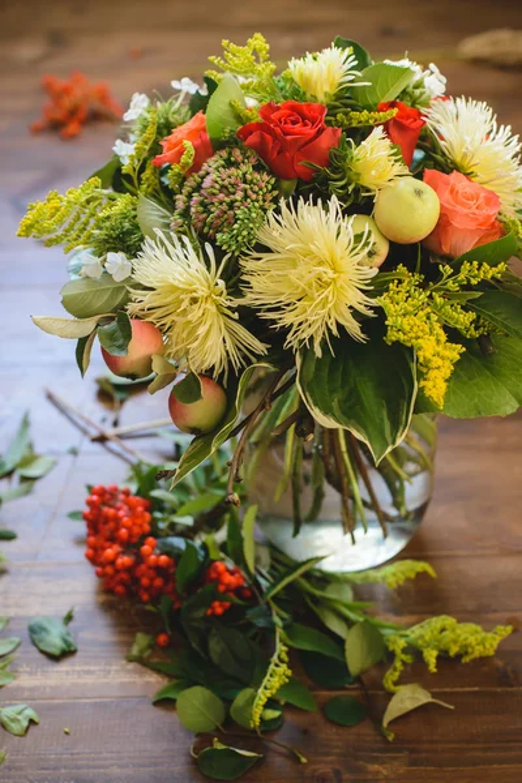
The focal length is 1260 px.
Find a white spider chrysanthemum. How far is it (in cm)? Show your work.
Pixel: (309, 274)
Edges: (299, 200), (320, 355)
Apparent size = √((320 - 299)² + (355 - 200)²) = 156 px
Actual size ≈ 10.2 cm
Depth = focal length × actual size / apparent size = 1260 × 10.2 / 156 = 82.4 cm
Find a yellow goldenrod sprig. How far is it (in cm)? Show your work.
Pixel: (441, 644)
Edges: (394, 654), (512, 628)
Apparent size = √((512 - 394)² + (654 - 628)²) = 121 px
Actual size ≈ 9.8 cm
Depth = focal length × actual size / apparent size = 1260 × 9.8 / 121 = 102.0 cm
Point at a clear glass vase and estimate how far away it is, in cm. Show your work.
Pixel: (343, 496)
Edges: (249, 501), (432, 484)
Apparent size = √((432 - 249)² + (501 - 484)²) = 184 px
Actual size ≈ 15.6 cm
Depth = focal length × actual size / apparent size = 1260 × 15.6 / 184 = 106.8 cm
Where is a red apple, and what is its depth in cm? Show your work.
Pixel: (137, 351)
Edges: (118, 375), (155, 326)
Apparent size = √((155 - 118)² + (375 - 326)²) = 61 px
Actual size ≈ 4.1 cm
Depth = focal length × actual size / apparent size = 1260 × 4.1 / 61 = 84.7 cm
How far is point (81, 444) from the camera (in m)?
1.309
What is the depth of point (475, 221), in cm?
84.3
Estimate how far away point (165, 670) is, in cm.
103.3
